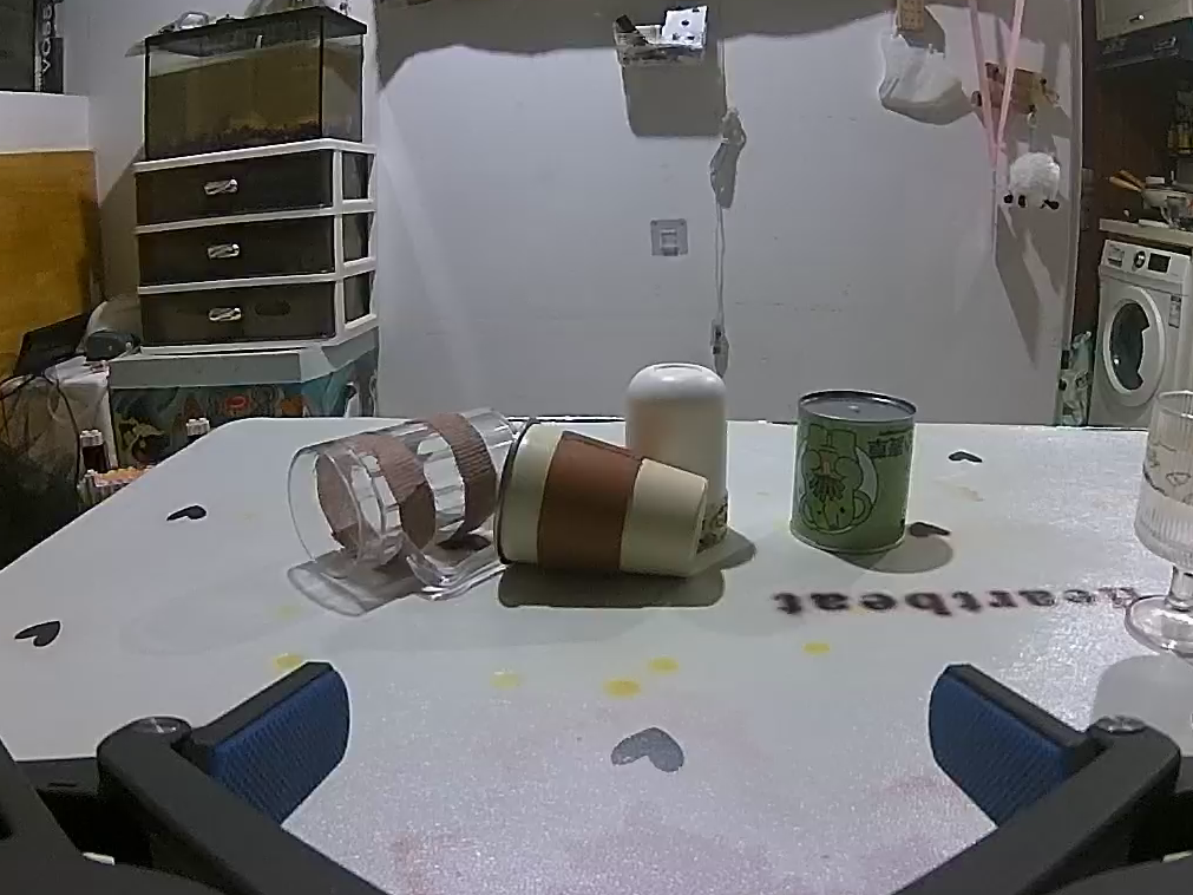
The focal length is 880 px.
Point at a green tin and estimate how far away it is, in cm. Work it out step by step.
Pixel: (856, 474)
Endpoints: (847, 555), (858, 391)
Size in the image = √((858 − 847)² + (555 − 391)²) = 164 px
Actual size ≈ 10.0 cm
Depth = focal length × actual size / size in the image = 880 × 10.0 / 164 = 53.7 cm
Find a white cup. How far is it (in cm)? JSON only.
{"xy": [677, 426], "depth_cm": 50.6}
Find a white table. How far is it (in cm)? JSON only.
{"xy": [524, 773], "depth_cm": 31.7}
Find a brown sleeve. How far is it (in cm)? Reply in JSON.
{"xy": [601, 503], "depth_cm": 45.2}
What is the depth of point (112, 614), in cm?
42.0
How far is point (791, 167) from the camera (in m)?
1.262
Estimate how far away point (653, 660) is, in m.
0.401
